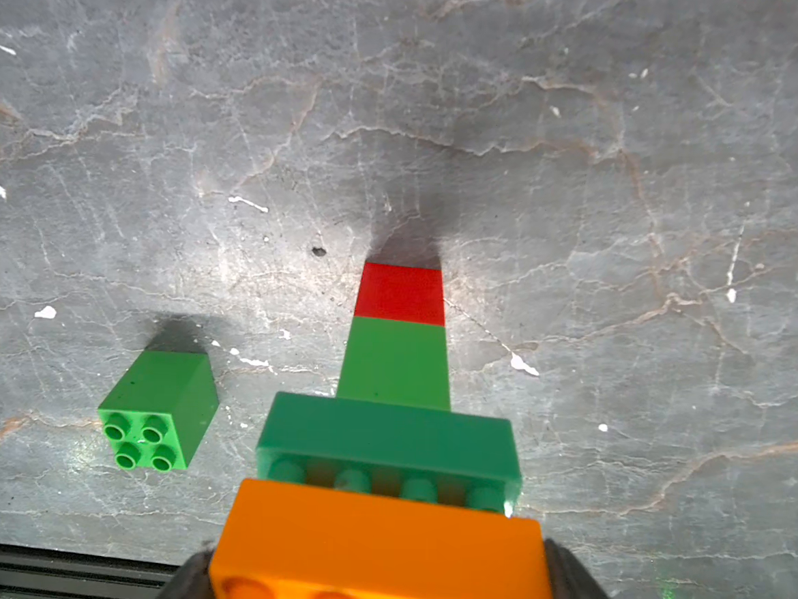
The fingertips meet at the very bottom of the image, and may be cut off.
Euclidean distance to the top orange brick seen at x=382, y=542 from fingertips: 0.012 m.
